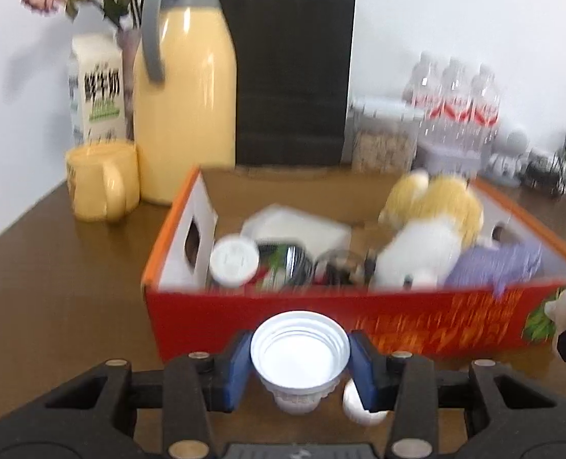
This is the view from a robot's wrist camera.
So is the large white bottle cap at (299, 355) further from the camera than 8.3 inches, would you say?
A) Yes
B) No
B
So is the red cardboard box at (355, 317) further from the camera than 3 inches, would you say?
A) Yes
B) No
A
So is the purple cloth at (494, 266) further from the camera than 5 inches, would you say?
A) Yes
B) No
A
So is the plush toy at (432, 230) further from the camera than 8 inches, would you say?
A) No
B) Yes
B
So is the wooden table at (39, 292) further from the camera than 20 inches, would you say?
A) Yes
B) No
B
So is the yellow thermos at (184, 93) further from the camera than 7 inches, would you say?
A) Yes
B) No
A
